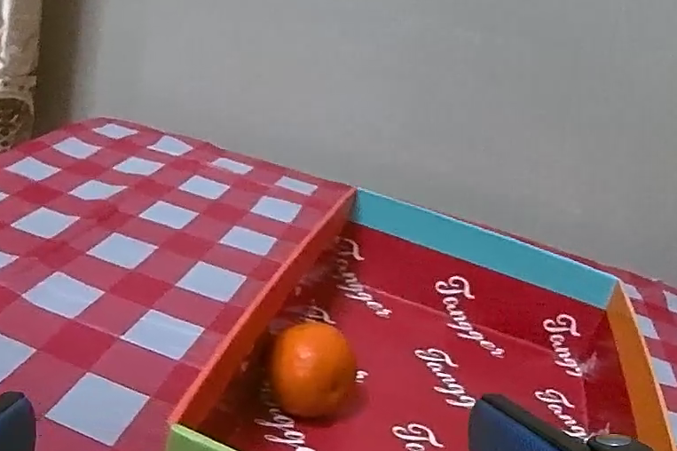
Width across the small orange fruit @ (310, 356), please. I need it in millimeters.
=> Roughly 35 mm
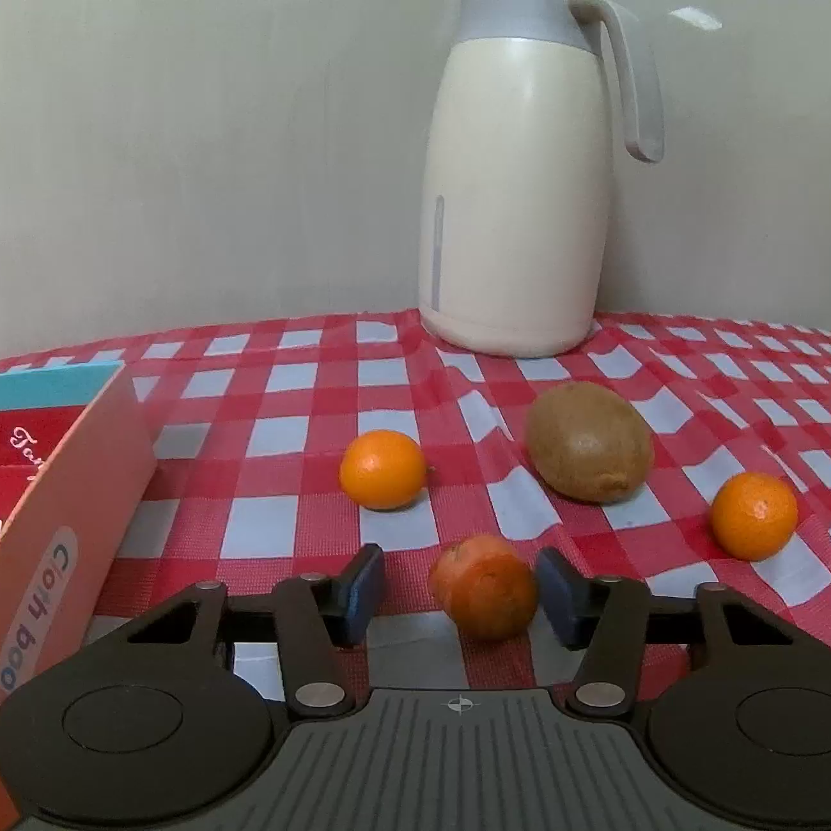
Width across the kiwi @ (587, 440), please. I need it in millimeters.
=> Roughly 55 mm
